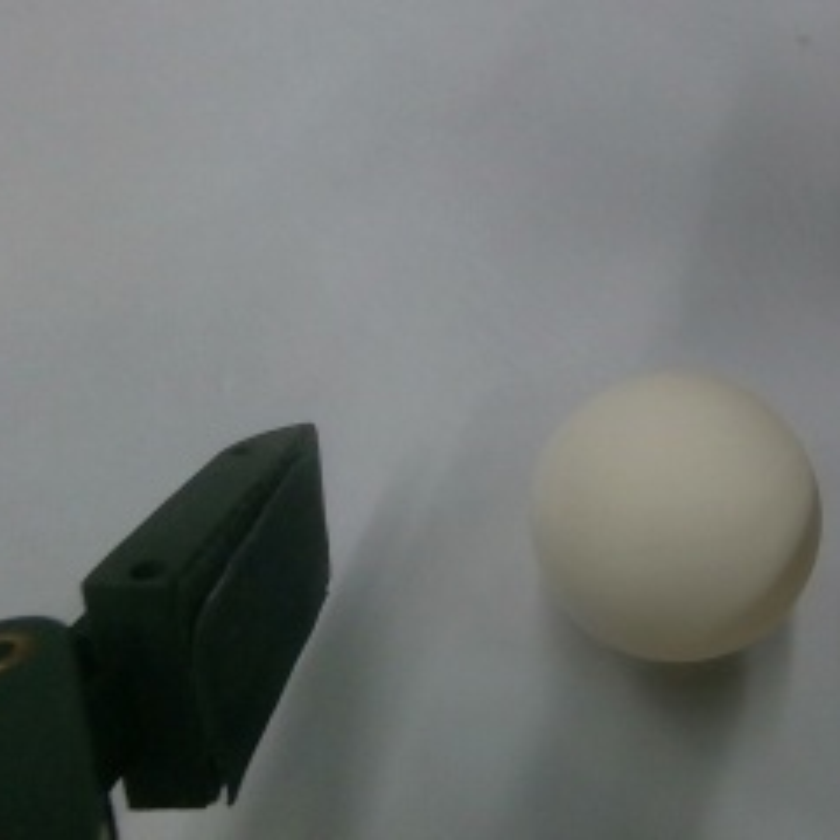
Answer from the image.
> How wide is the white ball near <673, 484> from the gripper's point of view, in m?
Roughly 0.037 metres.
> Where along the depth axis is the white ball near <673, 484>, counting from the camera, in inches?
It's roughly 3.6 inches from the lens.
